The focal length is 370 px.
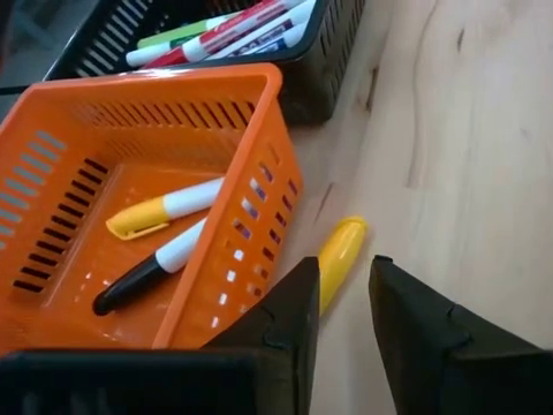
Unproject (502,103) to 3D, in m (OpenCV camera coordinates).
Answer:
(0.088, -0.041, 0.137)

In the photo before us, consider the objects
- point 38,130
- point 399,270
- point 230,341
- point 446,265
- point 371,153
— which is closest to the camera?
point 230,341

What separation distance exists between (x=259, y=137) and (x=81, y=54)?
155mm

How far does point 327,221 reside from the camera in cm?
15.1

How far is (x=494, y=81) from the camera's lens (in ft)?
0.467

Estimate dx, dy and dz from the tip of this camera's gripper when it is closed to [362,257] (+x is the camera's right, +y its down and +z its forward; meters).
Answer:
(0.012, -0.001, 0.029)

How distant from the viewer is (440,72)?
0.157m

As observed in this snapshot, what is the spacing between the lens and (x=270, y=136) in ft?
0.396

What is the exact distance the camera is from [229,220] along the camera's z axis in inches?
4.42

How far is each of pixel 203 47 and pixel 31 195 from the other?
4.53 inches

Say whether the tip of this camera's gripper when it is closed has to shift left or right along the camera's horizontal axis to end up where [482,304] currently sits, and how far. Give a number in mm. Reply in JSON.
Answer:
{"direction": "right", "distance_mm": 44}

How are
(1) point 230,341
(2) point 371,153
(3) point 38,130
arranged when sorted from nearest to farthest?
1. (1) point 230,341
2. (2) point 371,153
3. (3) point 38,130

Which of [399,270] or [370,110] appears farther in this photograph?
[370,110]

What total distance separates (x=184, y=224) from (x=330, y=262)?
8.2cm

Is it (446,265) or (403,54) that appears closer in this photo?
(446,265)

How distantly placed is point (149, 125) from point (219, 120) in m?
0.045

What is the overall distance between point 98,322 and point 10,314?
4.3 centimetres

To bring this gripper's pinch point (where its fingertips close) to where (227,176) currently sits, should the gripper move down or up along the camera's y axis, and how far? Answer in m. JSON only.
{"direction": "up", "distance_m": 0.029}

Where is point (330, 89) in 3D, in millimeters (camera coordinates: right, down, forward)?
(24, -51, 161)

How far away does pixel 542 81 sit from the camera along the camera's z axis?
0.436 ft

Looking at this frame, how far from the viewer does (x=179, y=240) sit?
0.167 metres

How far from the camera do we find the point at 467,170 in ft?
0.434

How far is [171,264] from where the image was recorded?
0.548 feet

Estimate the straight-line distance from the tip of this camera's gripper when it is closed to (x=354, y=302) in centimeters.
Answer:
2.8

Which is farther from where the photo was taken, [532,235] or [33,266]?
[33,266]

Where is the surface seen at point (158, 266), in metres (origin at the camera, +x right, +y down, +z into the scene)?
(-0.051, 0.026, 0.169)

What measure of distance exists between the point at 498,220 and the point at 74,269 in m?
0.204
